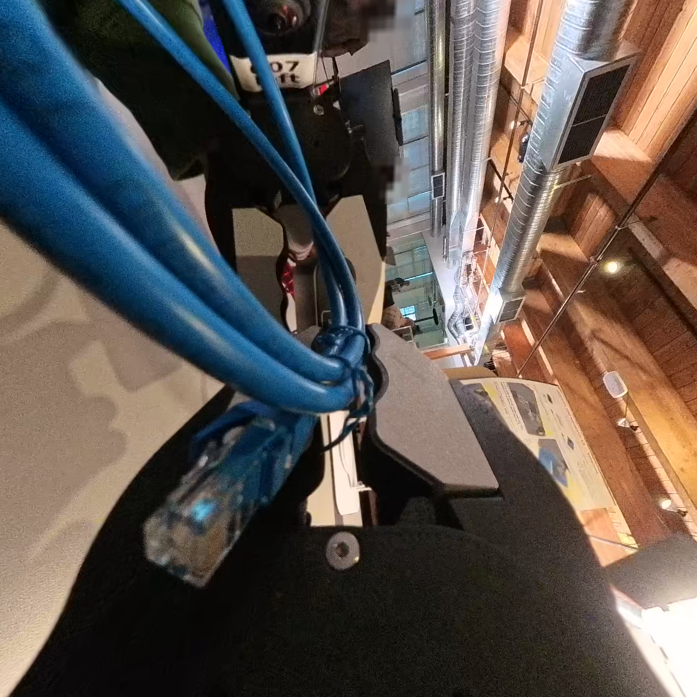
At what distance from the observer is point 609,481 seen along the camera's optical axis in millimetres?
3600

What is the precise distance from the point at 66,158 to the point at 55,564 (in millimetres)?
183

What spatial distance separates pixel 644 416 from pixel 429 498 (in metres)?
3.945

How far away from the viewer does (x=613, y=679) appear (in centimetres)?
3.8

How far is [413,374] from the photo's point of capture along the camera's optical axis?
97 millimetres

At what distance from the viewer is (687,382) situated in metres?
2.686

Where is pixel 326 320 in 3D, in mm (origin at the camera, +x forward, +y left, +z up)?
(142, 11, 13)

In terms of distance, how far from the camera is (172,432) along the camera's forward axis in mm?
208

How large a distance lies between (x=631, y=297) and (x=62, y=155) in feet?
14.154

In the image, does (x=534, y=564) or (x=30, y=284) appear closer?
(x=534, y=564)

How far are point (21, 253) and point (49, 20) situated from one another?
121 millimetres

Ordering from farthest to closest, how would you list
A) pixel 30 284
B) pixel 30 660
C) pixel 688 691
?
pixel 688 691, pixel 30 284, pixel 30 660

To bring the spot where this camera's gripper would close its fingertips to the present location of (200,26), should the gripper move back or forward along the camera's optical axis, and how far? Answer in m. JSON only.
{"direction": "forward", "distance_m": 0.038}

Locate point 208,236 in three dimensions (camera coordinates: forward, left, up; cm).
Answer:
(30.7, 14.7, 11.8)

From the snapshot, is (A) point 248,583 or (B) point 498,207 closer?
(A) point 248,583

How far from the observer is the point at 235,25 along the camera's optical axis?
0.304 feet

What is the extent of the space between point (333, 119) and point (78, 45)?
159 mm

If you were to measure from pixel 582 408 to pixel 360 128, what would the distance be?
5111 mm

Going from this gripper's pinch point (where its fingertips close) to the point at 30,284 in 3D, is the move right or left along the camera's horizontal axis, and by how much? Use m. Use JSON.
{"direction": "left", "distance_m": 0.157}

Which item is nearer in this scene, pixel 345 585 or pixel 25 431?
pixel 345 585

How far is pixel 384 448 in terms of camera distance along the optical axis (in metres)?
0.072

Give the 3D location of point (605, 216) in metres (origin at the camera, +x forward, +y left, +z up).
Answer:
(3.146, -2.767, 1.420)

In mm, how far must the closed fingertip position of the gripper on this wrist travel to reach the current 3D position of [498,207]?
5712

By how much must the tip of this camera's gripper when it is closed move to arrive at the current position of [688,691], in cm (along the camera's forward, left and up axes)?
(29.6, -51.4, -52.5)

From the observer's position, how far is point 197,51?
174 millimetres

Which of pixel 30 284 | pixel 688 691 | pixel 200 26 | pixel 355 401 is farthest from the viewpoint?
pixel 688 691

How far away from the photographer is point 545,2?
10.501 ft
